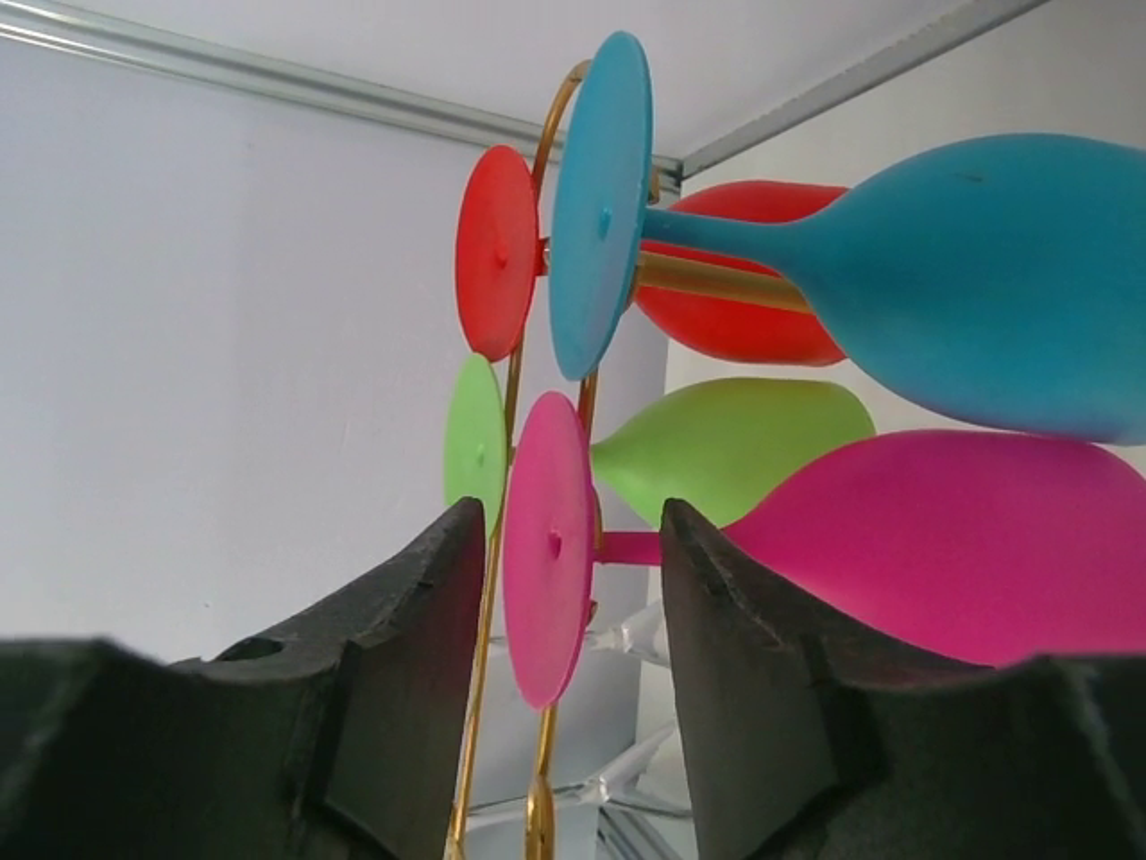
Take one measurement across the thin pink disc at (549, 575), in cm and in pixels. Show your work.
Actual size ≈ 7.3 cm
Edges: (549, 393), (549, 705)
Size in pixels = 705 - 393 = 312 px
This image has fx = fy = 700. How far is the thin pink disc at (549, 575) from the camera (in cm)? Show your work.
Depth = focal length × actual size / size in pixels = 700 × 7.3 / 312 = 16.4 cm
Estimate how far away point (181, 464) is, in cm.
64.7
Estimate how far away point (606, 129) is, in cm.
15.6
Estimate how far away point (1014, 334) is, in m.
0.157
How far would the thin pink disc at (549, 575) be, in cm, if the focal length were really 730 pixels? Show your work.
Depth = focal length × actual size / size in pixels = 730 × 7.3 / 312 = 17.1 cm
